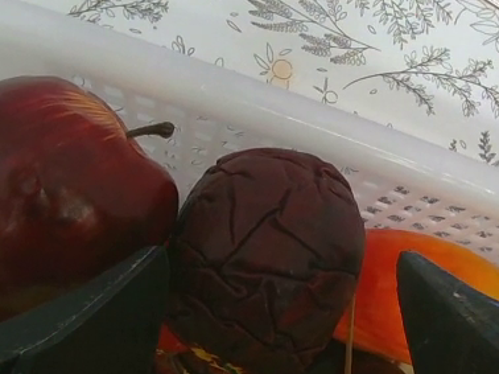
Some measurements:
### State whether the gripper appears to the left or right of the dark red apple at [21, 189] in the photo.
Right

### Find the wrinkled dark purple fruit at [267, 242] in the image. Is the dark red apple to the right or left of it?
Left

